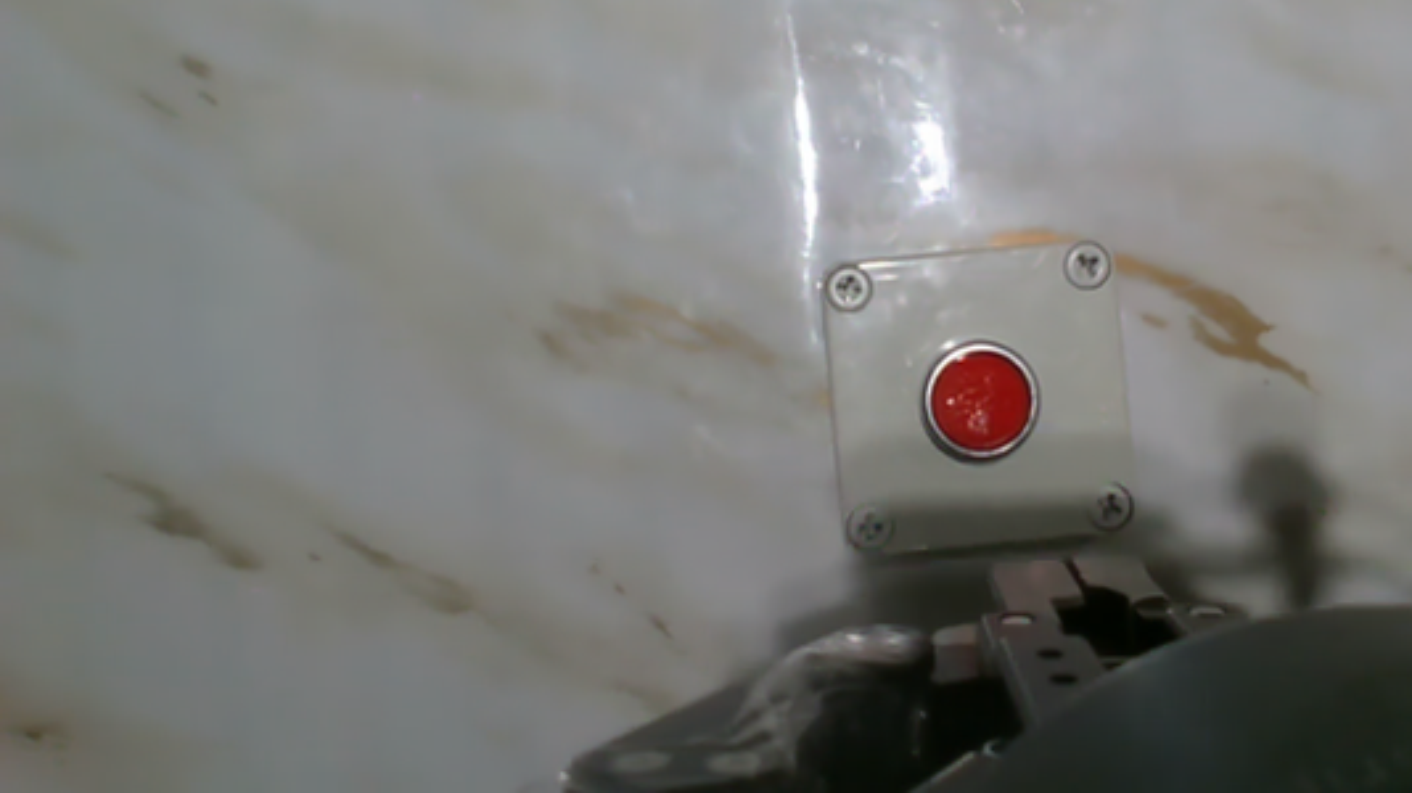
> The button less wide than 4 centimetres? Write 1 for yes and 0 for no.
1
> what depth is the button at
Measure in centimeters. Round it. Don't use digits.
Twenty-nine centimetres
